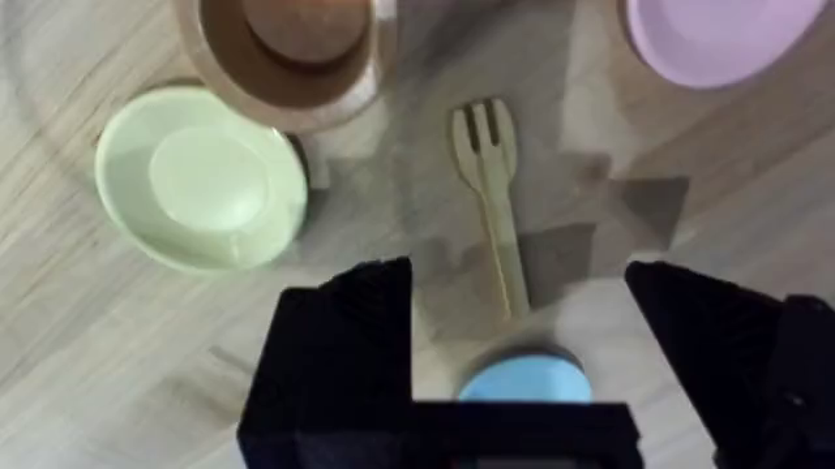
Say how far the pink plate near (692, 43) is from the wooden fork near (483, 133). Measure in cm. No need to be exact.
around 9 centimetres
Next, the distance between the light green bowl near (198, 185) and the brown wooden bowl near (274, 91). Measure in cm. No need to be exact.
around 7 centimetres
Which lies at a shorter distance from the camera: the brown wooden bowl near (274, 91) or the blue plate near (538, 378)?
the brown wooden bowl
